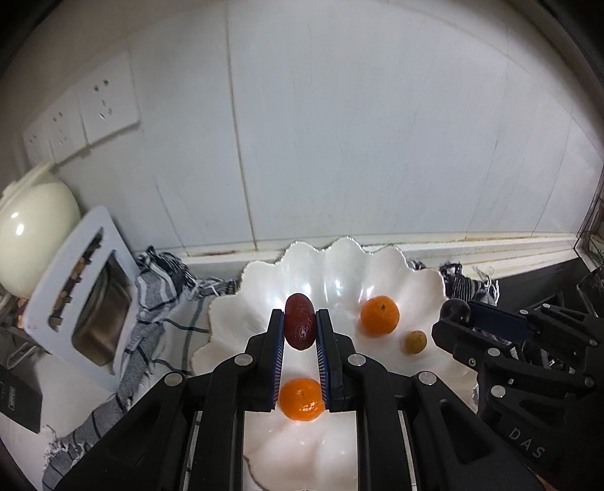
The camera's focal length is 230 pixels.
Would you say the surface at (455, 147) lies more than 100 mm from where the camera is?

yes

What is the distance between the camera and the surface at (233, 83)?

168 mm

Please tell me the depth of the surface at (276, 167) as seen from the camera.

236 mm

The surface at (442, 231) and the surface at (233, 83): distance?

344 mm

